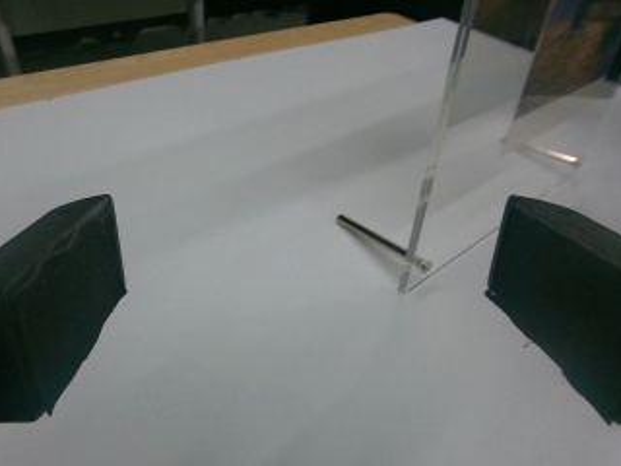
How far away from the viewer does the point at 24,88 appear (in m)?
0.383

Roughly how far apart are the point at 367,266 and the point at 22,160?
24.6 cm

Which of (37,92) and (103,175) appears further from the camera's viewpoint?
(37,92)

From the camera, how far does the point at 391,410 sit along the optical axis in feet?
0.635

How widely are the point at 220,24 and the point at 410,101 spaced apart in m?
2.252

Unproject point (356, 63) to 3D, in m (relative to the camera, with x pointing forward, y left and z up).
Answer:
(0.503, -0.053, 0.202)

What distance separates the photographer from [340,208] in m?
0.294

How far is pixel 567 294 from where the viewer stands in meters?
0.079

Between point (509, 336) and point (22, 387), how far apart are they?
234 mm

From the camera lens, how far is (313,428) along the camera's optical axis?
18.2 centimetres

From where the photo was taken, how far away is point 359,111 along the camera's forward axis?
41.0cm

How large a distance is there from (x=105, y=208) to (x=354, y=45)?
1.748 feet

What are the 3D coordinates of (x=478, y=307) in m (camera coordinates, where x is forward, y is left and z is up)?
(0.248, -0.095, -0.043)

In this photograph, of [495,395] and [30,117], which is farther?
[30,117]

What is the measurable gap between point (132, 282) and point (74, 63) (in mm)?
1952

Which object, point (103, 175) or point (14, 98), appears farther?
point (14, 98)

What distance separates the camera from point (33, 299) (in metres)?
0.060

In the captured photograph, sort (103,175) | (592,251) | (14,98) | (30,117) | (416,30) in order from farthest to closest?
1. (416,30)
2. (14,98)
3. (30,117)
4. (103,175)
5. (592,251)

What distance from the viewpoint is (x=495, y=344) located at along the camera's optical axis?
231 mm

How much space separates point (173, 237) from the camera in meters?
0.249

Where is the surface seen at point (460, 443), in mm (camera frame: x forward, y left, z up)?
(189, -65, -92)

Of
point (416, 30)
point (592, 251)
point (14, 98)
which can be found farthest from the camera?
point (416, 30)

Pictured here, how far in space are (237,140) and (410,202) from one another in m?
0.144
